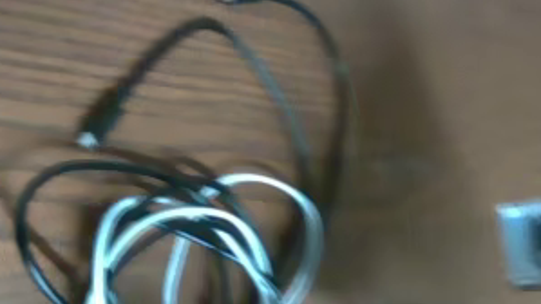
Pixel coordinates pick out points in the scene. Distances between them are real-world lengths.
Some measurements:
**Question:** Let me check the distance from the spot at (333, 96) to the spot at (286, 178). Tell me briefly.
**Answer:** 6.9 centimeters or so.

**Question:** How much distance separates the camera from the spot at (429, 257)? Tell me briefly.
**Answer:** Looks like 47.8 centimeters.

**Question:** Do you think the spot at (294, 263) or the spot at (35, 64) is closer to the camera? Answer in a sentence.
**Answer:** That would be the spot at (35, 64).

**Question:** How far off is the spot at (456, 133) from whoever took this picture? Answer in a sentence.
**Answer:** The spot at (456, 133) sits about 51.1 centimeters away.

